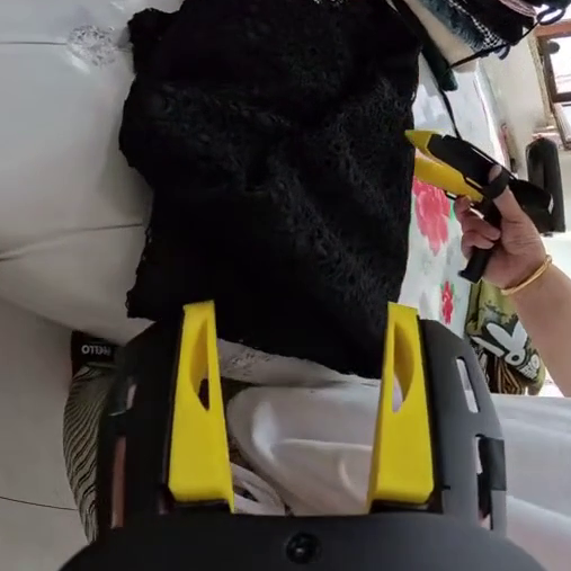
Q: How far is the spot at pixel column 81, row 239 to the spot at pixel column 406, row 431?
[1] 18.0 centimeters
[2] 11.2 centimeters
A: 1
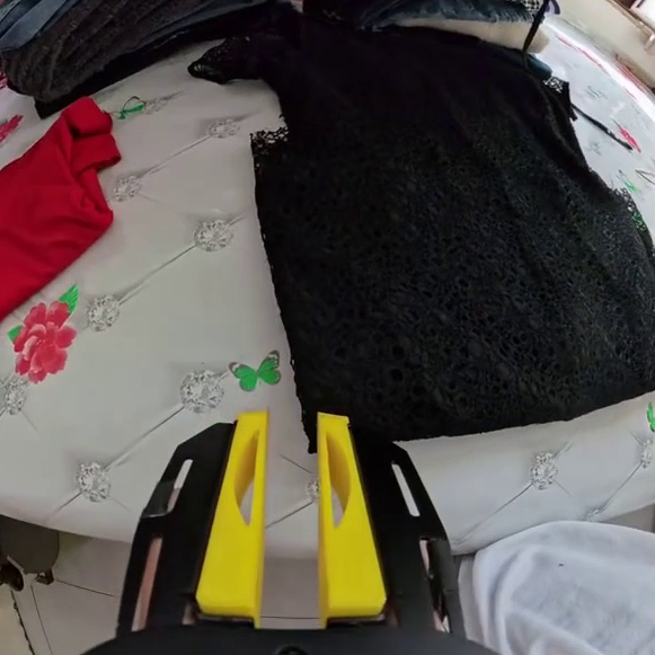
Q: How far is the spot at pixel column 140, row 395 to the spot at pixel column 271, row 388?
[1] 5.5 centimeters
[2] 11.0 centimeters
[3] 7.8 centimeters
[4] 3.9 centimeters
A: 2
